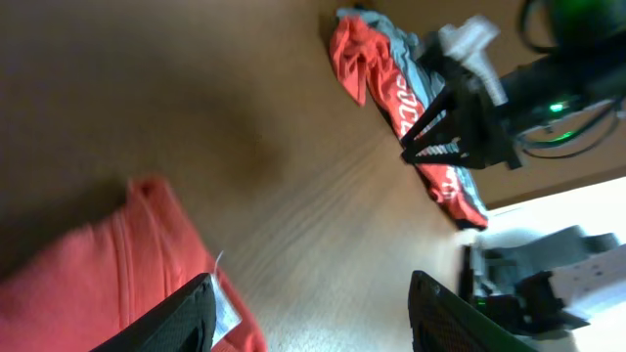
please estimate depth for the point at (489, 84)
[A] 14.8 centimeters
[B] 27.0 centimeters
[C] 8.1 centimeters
B
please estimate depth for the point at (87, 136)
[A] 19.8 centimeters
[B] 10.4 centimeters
A
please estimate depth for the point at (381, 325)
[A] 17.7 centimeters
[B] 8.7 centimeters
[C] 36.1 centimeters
C
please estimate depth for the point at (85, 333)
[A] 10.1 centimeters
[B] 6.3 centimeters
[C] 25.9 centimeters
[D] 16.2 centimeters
D
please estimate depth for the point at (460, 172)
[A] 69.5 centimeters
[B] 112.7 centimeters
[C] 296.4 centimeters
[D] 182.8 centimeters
A
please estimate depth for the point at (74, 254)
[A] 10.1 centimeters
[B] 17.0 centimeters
B
